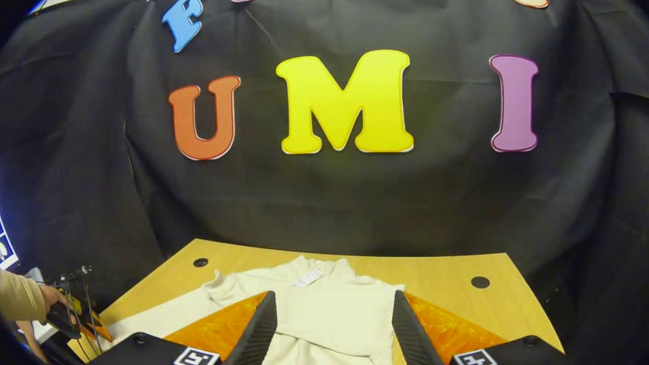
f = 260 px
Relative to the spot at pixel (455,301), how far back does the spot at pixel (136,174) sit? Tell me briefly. The spot at pixel (136,174) sits 38.2 cm further back.
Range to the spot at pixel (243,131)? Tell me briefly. It's about 74.6 cm away.
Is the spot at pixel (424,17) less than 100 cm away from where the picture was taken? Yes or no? Yes
